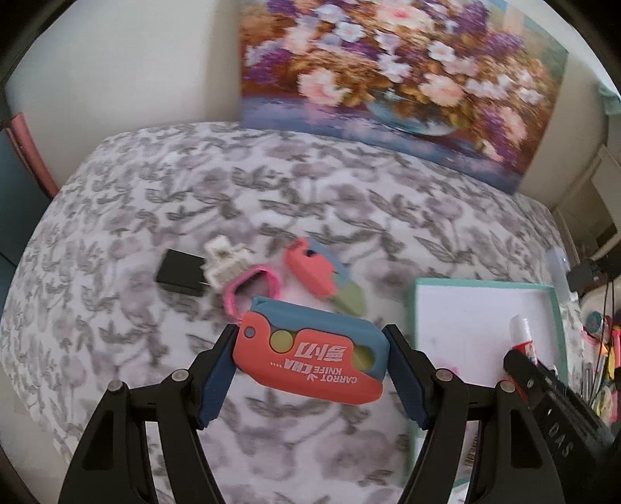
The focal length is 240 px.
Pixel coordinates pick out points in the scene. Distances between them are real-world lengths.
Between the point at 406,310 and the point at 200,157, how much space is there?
1.318 ft

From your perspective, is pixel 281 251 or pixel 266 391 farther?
pixel 281 251

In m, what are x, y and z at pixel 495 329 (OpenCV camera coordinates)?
(0.239, 0.081, 0.230)

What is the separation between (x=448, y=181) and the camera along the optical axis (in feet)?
1.169

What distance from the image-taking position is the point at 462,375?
0.675 ft

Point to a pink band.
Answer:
[252, 289]

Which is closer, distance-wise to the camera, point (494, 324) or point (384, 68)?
point (494, 324)

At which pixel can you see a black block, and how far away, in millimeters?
(180,273), 226 millimeters

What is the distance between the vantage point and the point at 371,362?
0.093m

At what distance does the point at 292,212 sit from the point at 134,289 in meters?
0.229

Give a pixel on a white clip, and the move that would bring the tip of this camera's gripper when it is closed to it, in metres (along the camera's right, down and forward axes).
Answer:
(225, 259), offset (-0.080, -0.041, 0.089)

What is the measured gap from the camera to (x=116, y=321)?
0.217 m

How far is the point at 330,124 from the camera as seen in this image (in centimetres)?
37.3

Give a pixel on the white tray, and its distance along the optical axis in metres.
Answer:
(465, 325), 0.233 metres

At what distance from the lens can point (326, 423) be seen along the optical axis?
18.8 cm

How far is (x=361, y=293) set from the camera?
244 millimetres

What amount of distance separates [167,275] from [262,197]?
0.530 ft

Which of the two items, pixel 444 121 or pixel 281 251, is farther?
pixel 444 121

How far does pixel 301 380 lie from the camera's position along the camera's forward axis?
9.0cm

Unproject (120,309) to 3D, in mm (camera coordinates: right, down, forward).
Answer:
(-234, 54, 225)

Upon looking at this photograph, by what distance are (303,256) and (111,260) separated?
279 millimetres
